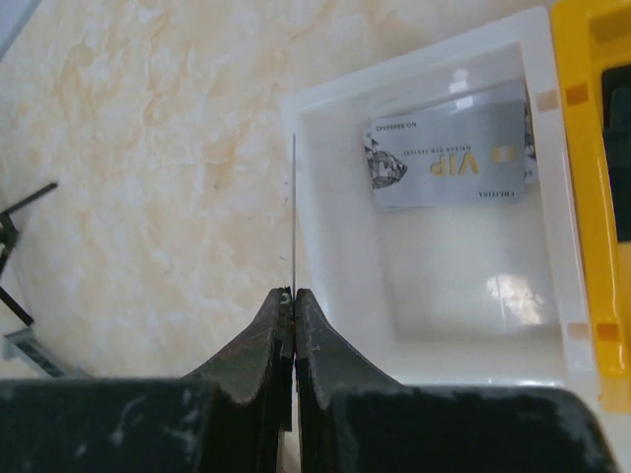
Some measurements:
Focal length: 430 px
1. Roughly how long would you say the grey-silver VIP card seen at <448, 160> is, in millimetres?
85 millimetres
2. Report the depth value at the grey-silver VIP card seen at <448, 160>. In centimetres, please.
24.7 centimetres
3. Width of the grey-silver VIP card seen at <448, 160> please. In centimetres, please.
5.3 centimetres
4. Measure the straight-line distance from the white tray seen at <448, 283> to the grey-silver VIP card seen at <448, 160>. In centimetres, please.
7.5 centimetres
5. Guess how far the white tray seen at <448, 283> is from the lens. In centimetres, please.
26.3 centimetres
